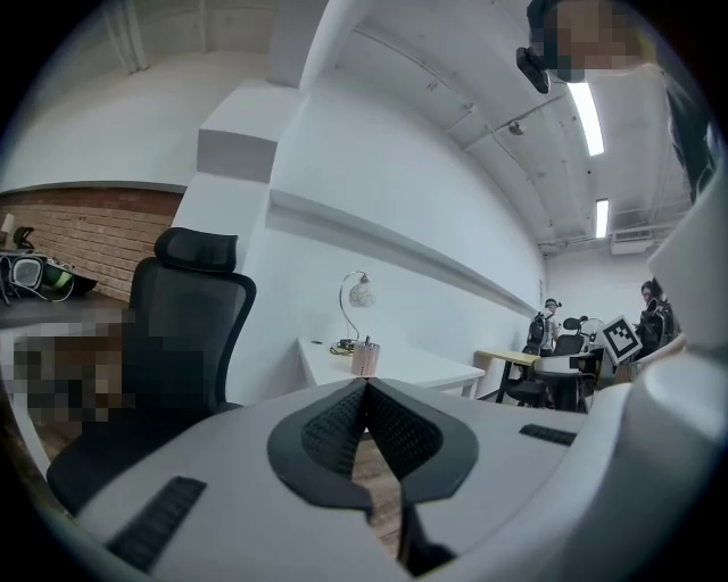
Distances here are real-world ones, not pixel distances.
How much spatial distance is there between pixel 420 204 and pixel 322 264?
33.48 inches

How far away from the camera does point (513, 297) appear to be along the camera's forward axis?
2045mm

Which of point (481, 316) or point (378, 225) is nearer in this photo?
point (378, 225)

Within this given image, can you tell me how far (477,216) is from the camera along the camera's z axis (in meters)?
1.58

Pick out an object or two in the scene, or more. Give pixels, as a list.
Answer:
- ceiling light strips (586, 115)

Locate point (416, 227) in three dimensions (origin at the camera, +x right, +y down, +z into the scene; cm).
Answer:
(36.8, -44.0, 113.9)

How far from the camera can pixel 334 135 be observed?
89.8 centimetres

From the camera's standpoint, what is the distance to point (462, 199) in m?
1.47

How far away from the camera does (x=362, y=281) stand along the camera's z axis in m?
0.87

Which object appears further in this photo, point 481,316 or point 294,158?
point 481,316

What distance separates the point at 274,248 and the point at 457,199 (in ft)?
5.39

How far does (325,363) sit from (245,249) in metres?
0.59

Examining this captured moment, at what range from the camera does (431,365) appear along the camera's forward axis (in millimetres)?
758

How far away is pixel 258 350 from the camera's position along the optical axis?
2.686 ft

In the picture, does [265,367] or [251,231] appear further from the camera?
[265,367]

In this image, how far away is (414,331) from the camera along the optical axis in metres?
1.29

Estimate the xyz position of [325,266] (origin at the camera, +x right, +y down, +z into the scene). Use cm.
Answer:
(-23.4, -14.4, 101.7)

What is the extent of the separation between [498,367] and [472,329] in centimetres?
111.1
